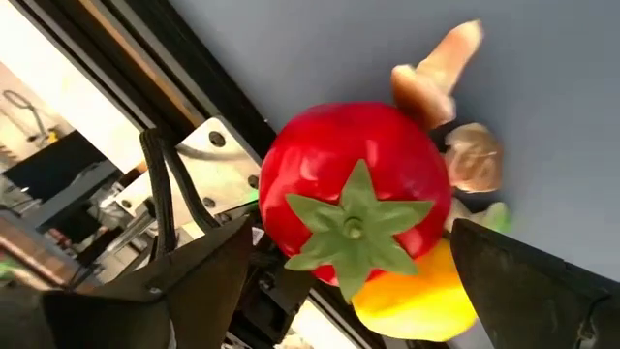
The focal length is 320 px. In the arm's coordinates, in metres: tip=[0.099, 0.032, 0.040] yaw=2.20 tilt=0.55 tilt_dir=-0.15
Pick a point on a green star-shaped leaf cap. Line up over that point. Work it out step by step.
Green star-shaped leaf cap: at (354, 230)
Going straight down, the gripper lands at: (384, 141)
Error right in the image ≈ 0.005 m, after correcting for the viewing angle (in raw pixels, the point is left of the landing spot)
Error up in the image ≈ 0.011 m, after correcting for the viewing angle (in raw pixels, the point is below the landing spot)
Image right, in the arm's axes = (cos(yaw), sin(yaw)) = (cos(2.20), sin(2.20)) = (-0.589, 0.808)
Image up, in the arm's axes = (-sin(yaw), cos(yaw)) = (-0.808, -0.589)
Move = error right * image right + error up * image up = 0.005 * (-0.589, 0.808) + 0.011 * (-0.808, -0.589) = (-0.012, -0.002) m
Target = tip + move = (0.099, 0.032) + (-0.012, -0.002) = (0.087, 0.030) m
Distance to move = sqrt((-0.012)^2 + (-0.002)^2) = 0.012 m
Lined up to begin with (within 0.02 m)? 0.012 < 0.02, so yes
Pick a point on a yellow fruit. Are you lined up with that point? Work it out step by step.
Yellow fruit: at (418, 289)
Going straight down, the gripper lands at: (384, 141)
Error right in the image ≈ 0.033 m
Error up in the image ≈ -0.040 m
Image right, in the arm's axes = (cos(yaw), sin(yaw)) = (cos(2.20), sin(2.20)) = (-0.589, 0.808)
Image up, in the arm's axes = (-sin(yaw), cos(yaw)) = (-0.808, -0.589)
Move = error right * image right + error up * image up = 0.033 * (-0.589, 0.808) + (-0.040) * (-0.808, -0.589) = (0.013, 0.050) m
Target = tip + move = (0.099, 0.032) + (0.013, 0.050) = (0.112, 0.082) m
Distance to move = sqrt(0.013^2 + 0.050^2) = 0.052 m
Lined up (within 0.02 m)? 0.052 >= 0.02, so no
